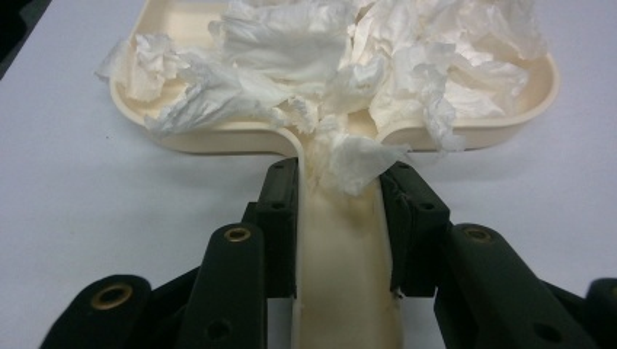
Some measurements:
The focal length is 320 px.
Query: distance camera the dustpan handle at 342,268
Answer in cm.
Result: About 8.6 centimeters
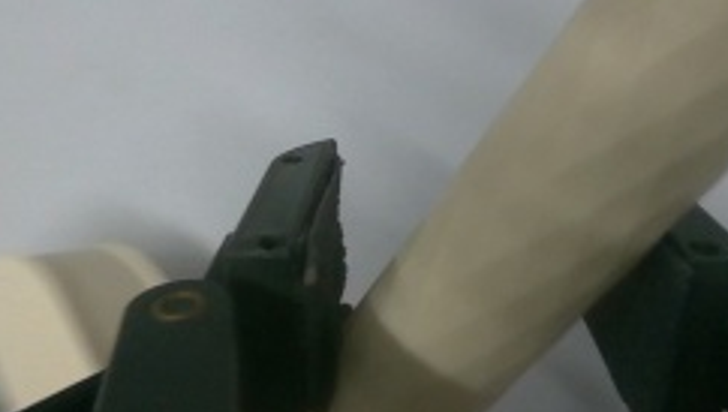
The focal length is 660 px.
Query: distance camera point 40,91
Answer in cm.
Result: About 17.7 centimeters
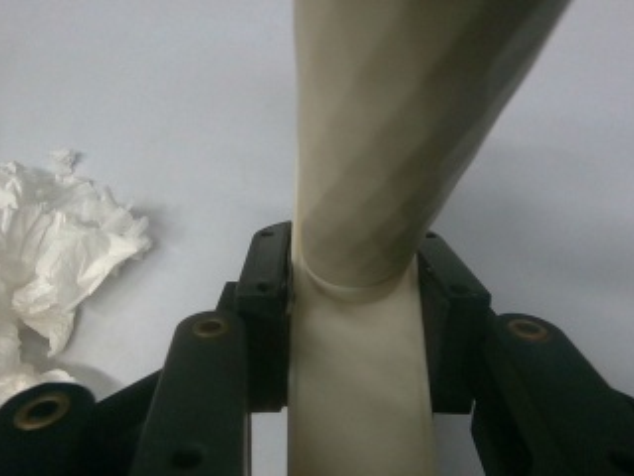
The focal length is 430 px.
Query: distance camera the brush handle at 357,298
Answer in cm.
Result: About 8.6 centimeters
